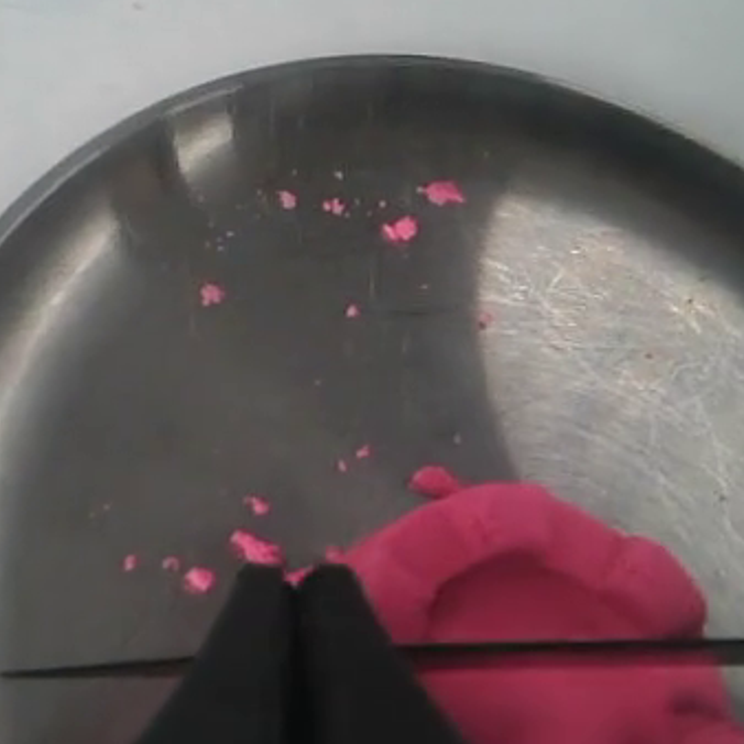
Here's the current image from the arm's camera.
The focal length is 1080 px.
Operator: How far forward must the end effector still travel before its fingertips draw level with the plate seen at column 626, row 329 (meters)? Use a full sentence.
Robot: Along the gripper's pointing direction, the plate seen at column 626, row 329 lies ahead of the fingertips by 0.140m.
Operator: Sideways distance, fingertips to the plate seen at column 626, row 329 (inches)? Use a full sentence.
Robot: To line the gripper up with the plate seen at column 626, row 329, it needs to move 3.1in to the right.
